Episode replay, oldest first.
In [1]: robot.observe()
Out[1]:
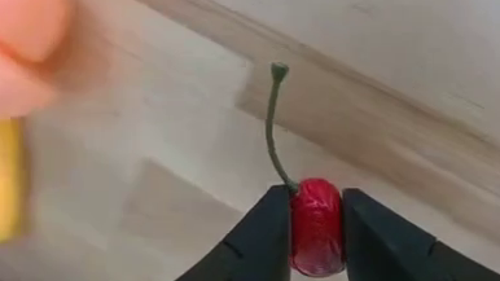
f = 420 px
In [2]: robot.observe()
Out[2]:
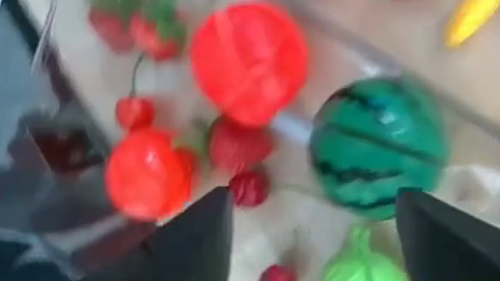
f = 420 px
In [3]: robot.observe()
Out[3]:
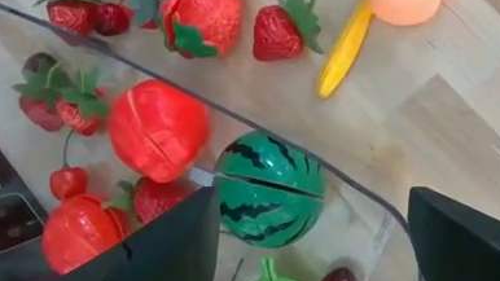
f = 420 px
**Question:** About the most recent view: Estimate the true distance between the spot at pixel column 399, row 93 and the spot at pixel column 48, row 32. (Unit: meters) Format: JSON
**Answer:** {"value_m": 0.26}

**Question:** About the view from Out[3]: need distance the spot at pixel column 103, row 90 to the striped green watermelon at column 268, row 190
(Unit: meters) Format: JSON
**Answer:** {"value_m": 0.16}

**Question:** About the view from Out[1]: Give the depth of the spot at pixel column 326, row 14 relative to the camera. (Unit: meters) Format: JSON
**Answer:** {"value_m": 0.11}

